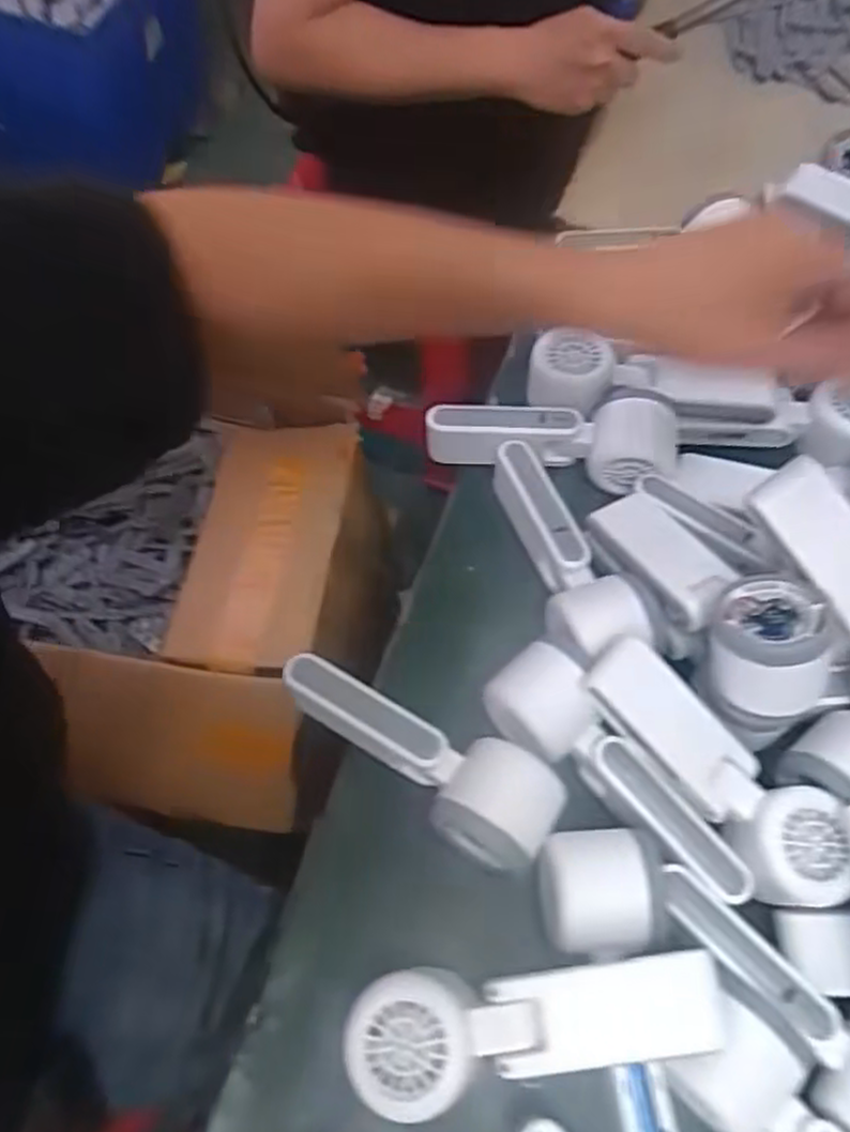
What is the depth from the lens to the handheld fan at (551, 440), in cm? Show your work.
Edges: (425, 435), (677, 435)
Real span parallel to the image plane ≈ 17.3 cm
Apparent span = 677 − 425 = 252 px
Focal length ≈ 790 px
Depth = focal length × real span / apparent span = 790 × 17.3 / 252 = 54.2 cm
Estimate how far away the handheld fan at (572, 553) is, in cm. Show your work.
Edges: (512, 440), (596, 660)
Real span parallel to the image plane ≈ 14.6 cm
Apparent span = √((596 − 512)² + (660 − 440)²) = 235 px
Depth = focal length × real span / apparent span = 790 × 14.6 / 235 = 49.1 cm
